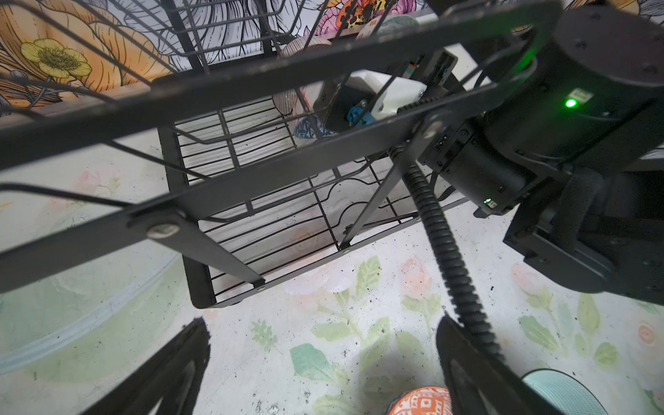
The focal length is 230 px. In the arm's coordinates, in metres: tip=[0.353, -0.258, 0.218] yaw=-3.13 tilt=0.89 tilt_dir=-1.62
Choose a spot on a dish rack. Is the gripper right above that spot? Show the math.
Dish rack: pixel (270, 221)
Where the gripper would land: (308, 320)
Offset right in the image ≈ -0.053 m
Offset up in the image ≈ 0.114 m
Image right, in the arm's axes = (cos(yaw), sin(yaw)) = (cos(-3.13), sin(-3.13)) = (-1.000, -0.012)
Image up, in the arm's axes = (-sin(yaw), cos(yaw)) = (0.012, -1.000)
Move = offset right × image right + offset up × image up = -0.053 × (-1.000, -0.012) + 0.114 × (0.012, -1.000) = (0.054, -0.113) m
Target = tip + move = (0.353, -0.258) + (0.054, -0.113) = (0.407, -0.371) m
Length of the move = √(0.054² + (-0.113)²) = 0.125 m
Lined up (within 0.02 m)? 0.125 ≥ 0.02, so no
